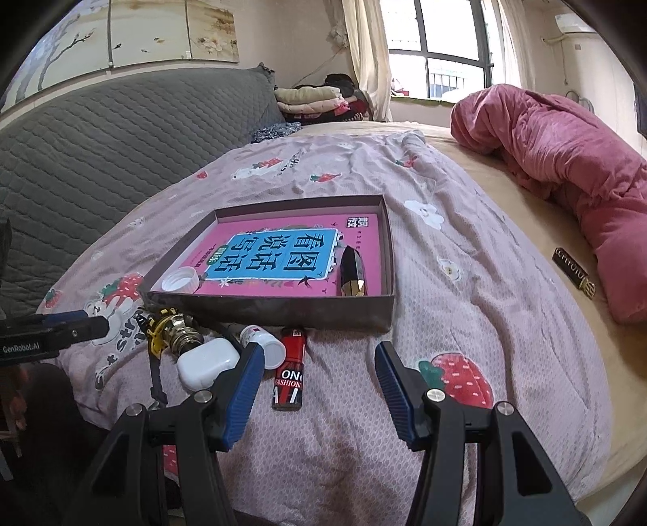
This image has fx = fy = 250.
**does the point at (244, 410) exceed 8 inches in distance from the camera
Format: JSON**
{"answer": false}

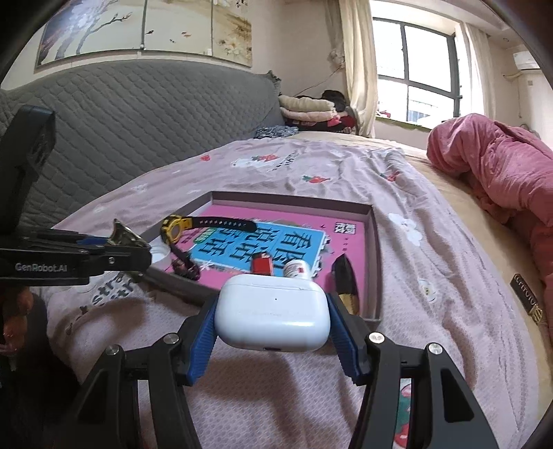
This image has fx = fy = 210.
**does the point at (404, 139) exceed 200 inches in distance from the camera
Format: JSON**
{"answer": false}

